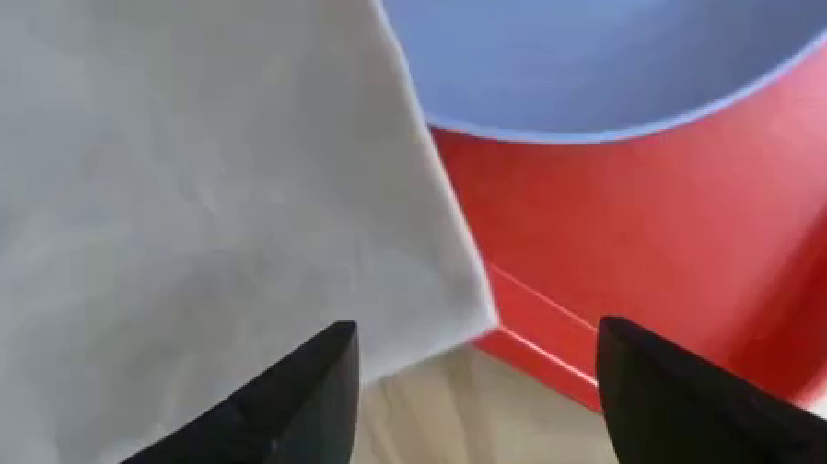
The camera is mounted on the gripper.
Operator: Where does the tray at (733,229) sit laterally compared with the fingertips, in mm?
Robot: My estimate is 102 millimetres to the right.
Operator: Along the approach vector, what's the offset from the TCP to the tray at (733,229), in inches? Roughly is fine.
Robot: Roughly 4 inches ahead of the tips.
